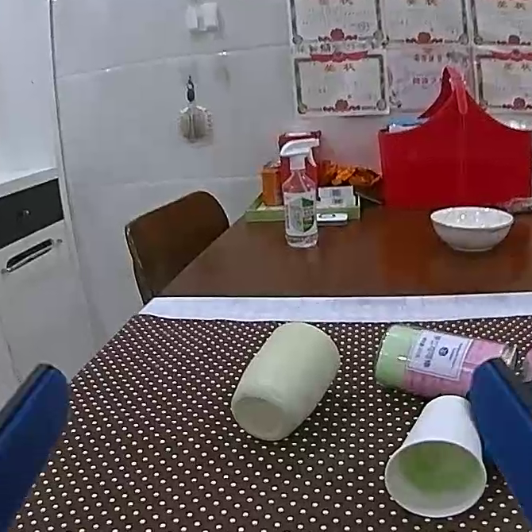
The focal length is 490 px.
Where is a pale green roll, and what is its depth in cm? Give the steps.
Pixel: (287, 379)
Opposite edges: (252, 359), (318, 403)
Apparent span = sqrt((318 - 252)^2 + (403 - 359)^2) = 79 px
Real span: about 7.4 cm
Depth = focal length * real span / apparent span = 490 * 7.4 / 79 = 45.9 cm
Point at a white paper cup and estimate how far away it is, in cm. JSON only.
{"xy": [437, 476], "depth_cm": 32.3}
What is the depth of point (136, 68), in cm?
151.6
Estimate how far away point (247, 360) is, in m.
0.57
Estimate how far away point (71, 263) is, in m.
1.69
